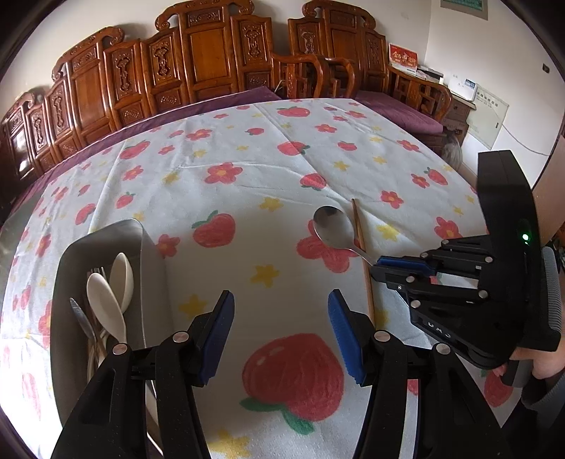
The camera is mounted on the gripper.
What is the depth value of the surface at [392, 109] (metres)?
0.820 m.
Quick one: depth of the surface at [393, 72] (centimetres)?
102.5 cm.
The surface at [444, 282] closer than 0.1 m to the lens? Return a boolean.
False
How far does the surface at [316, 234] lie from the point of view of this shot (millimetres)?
228 mm.
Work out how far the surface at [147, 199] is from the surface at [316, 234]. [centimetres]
24.0 cm.
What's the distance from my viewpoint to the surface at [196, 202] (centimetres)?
26.0 cm.
